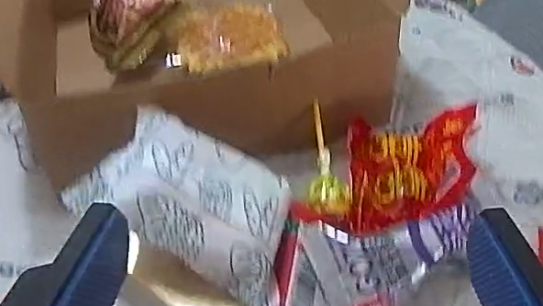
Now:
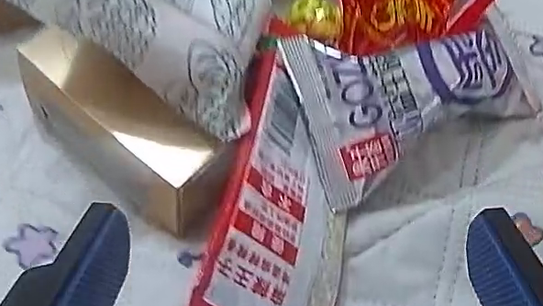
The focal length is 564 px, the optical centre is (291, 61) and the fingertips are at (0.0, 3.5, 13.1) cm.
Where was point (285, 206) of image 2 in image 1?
out of view
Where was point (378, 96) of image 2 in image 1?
[377, 269]
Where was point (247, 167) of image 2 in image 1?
out of view
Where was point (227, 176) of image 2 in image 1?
out of view
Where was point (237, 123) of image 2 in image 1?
[269, 300]
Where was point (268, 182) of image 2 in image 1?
out of view
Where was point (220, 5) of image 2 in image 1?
[251, 210]
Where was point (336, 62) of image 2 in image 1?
[344, 245]
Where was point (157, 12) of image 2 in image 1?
[204, 224]
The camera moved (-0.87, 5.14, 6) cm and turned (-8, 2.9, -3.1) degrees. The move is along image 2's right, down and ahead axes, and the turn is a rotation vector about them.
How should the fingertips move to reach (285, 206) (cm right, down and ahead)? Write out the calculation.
In image 1: out of view, so can't triangulate
Estimated depth ≈ 18.3 cm
Right of the camera = (x − centre x) × depth ÷ focal length = (285 − 291) × 18.3 ÷ 564 = -0.2 cm
Down from the camera = (y − centre y) × depth ÷ focal length = (206 − 61) × 18.3 ÷ 564 = 4.7 cm
Offset = (right, down, depth) − fingertips = (-0.2, 4.7, 18.3) − (0.0, 3.5, 13.1) = (-0.2, 1.2, 5.2) cm
Between the fingers? no
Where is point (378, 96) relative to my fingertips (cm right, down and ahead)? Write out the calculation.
In image 1: (377, 269)
Lens distortion: too large to triangulate
Estimated depth ≈ 20.7 cm
Right of the camera = (x − centre x) × depth ÷ focal length = (378 − 291) × 20.7 ÷ 564 = 3.2 cm
Down from the camera = (y − centre y) × depth ÷ focal length = (96 − 61) × 20.7 ÷ 564 = 1.3 cm
Offset = (right, down, depth) − fingertips = (3.2, 1.3, 20.7) − (0.0, 3.5, 13.1) = (3.2, -2.2, 7.6) cm
Between the fingers? no
